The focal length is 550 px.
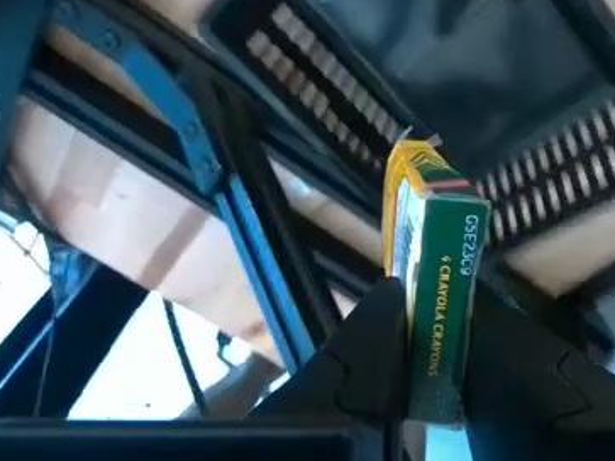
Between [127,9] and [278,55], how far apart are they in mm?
81

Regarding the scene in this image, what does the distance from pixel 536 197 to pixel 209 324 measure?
0.26 meters

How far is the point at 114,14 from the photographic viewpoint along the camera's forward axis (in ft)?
0.81

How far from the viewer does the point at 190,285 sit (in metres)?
0.39

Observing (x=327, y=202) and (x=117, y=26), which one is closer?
(x=117, y=26)

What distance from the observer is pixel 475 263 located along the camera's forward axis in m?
0.08

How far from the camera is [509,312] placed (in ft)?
0.27

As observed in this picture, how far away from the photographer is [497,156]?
25.9 centimetres

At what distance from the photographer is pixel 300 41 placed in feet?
0.76

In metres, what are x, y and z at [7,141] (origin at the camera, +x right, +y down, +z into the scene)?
(-0.161, -0.048, 0.314)

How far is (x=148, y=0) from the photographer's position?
0.26m

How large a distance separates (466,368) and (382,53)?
7.37 inches

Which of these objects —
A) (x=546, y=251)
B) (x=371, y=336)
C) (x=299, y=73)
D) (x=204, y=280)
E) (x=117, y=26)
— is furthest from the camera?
(x=204, y=280)

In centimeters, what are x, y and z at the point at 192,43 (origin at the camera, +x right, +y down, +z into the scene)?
(-5.3, -8.8, 26.1)

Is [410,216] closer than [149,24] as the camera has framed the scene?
Yes

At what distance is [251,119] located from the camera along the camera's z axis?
25.0 centimetres

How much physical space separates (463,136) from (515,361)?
20.6cm

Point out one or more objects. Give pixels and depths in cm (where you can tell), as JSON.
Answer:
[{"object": "cardboard crayon box", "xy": [436, 283], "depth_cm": 7.9}, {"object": "mesh basket", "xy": [453, 44]}]
